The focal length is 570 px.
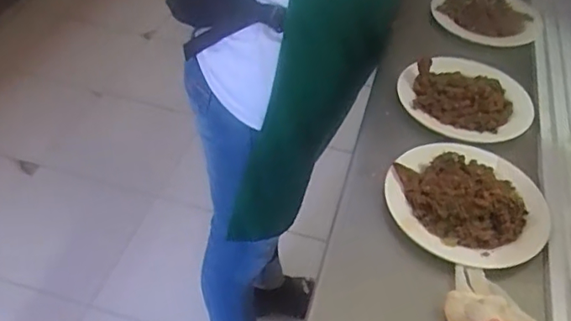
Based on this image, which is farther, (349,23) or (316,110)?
(316,110)

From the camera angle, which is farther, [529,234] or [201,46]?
[201,46]

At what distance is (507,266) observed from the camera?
48.1 cm

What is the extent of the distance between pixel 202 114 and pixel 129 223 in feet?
3.19

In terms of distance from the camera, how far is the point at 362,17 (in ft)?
2.52

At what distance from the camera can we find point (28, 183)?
168.1cm

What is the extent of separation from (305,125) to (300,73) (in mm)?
90

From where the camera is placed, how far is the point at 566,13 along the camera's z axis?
83.9 cm

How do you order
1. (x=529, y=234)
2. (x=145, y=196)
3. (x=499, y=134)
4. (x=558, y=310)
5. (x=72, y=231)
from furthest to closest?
(x=145, y=196) → (x=72, y=231) → (x=499, y=134) → (x=529, y=234) → (x=558, y=310)

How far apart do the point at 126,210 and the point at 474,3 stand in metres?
1.24

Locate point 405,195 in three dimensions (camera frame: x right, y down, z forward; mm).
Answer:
(112, 33, 528)

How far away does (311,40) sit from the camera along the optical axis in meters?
0.77

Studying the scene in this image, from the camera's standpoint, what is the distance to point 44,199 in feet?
5.52

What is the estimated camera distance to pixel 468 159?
1.861ft

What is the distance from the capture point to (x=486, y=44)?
751mm

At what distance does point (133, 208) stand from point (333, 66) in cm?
111.0

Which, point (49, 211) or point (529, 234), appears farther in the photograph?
point (49, 211)

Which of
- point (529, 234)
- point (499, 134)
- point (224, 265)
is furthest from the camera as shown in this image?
point (224, 265)

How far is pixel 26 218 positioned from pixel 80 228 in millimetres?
149

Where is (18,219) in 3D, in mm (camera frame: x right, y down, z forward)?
(-756, 168, 1605)

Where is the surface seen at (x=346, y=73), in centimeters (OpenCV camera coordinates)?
(9.0, -12.8, 83.3)

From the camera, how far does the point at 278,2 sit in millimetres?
714

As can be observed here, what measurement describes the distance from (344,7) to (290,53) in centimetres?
9.4
